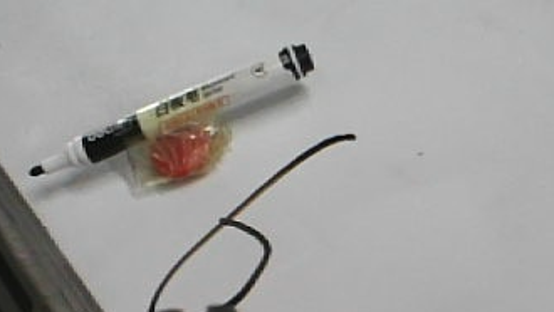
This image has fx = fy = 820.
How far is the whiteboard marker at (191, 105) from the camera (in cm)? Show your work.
True size: about 14.4 cm
Edge pixels: (30, 172), (309, 57)
Apparent size = sqrt((309 - 30)^2 + (172 - 57)^2) = 302 px
Depth = focal length * true size / apparent size = 820 * 14.4 / 302 = 39.1 cm
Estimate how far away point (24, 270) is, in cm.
36.8
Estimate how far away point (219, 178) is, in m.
0.366
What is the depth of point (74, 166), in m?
0.394
